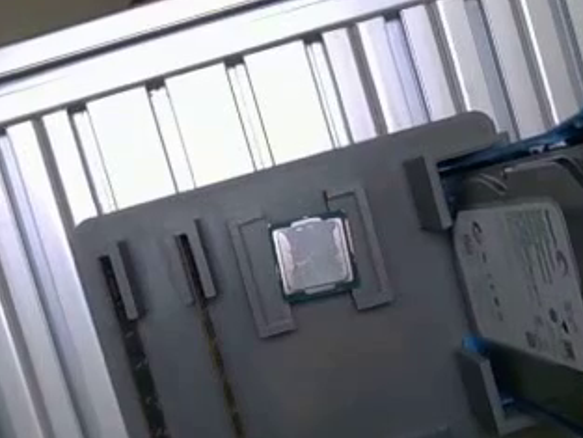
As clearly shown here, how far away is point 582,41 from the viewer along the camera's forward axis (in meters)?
0.366

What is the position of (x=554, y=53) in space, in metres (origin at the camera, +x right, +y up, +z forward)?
(0.126, 0.080, 0.365)

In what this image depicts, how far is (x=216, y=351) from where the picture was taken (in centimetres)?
34.2

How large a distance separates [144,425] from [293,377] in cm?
7.3

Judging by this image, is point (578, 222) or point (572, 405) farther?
point (572, 405)

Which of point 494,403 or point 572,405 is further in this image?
point 494,403

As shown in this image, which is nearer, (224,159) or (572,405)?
(572,405)

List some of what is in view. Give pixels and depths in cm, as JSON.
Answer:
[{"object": "ram", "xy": [211, 362], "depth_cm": 34.1}, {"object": "grey holder", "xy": [367, 397], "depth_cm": 34.8}]

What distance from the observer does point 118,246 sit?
0.327 metres

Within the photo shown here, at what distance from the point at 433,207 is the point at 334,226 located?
1.77 inches

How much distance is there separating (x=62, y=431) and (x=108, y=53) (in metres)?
0.183

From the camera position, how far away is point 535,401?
0.969ft

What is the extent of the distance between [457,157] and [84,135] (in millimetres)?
172

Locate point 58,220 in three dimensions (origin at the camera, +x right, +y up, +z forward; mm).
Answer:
(-111, -1, 346)

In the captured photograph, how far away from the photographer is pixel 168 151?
0.351 metres

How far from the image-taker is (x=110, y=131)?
349mm

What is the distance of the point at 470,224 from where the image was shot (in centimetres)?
31.3

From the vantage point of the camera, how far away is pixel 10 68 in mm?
346
